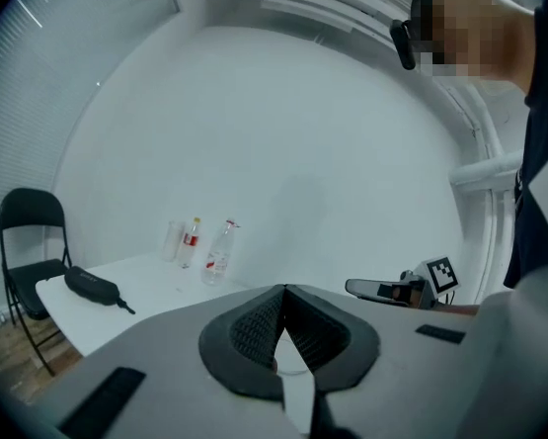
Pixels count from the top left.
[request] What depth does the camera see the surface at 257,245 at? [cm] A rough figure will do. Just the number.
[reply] 71
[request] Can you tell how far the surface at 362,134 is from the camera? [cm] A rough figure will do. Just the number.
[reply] 77
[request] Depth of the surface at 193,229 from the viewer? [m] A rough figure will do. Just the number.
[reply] 0.65
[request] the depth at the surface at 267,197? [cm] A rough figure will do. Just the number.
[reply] 72
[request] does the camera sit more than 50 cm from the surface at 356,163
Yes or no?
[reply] yes
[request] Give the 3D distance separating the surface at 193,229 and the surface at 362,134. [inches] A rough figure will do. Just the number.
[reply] 44
